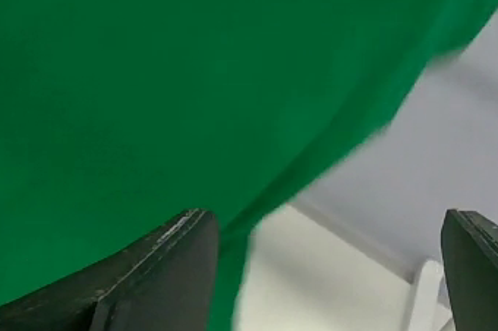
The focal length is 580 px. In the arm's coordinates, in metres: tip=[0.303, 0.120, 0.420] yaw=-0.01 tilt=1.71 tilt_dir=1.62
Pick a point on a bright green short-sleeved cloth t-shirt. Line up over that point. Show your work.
Bright green short-sleeved cloth t-shirt: at (148, 5)
Spot straight below the gripper: below the image
Error right in the image ≈ -0.070 m
Error up in the image ≈ 0.129 m
Image right, in the arm's axes = (cos(yaw), sin(yaw)) = (cos(-0.01), sin(-0.01)) = (1.000, -0.010)
Image up, in the arm's axes = (-sin(yaw), cos(yaw)) = (0.010, 1.000)
Move = error right × image right + error up × image up = -0.070 × (1.000, -0.010) + 0.129 × (0.010, 1.000) = (-0.069, 0.130) m
New position = tip + move = (0.303, 0.120) + (-0.069, 0.130) = (0.234, 0.250) m
Distance to move = √((-0.069)² + 0.130²) = 0.147 m
Already lined up (within 0.02 m)? 0.147 ≥ 0.02, so no
